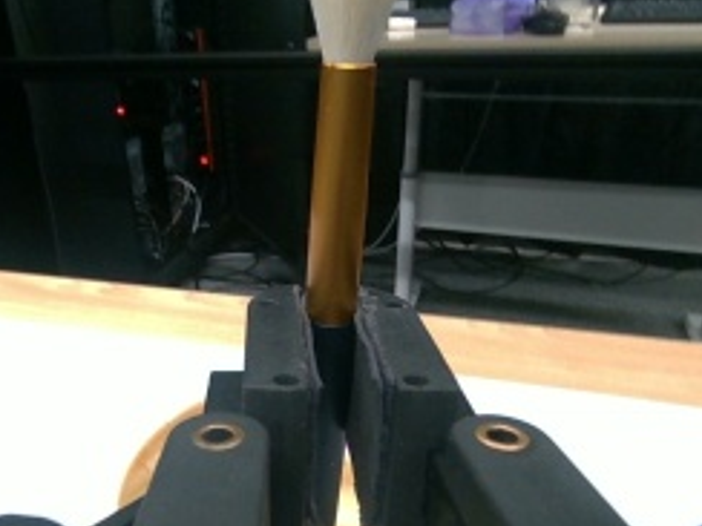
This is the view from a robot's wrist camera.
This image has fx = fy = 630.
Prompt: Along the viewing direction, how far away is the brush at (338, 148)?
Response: Estimated at 92 millimetres.

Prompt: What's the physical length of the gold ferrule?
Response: It comes to about 40 millimetres.

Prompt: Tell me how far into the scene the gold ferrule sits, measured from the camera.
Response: 89 millimetres or so.

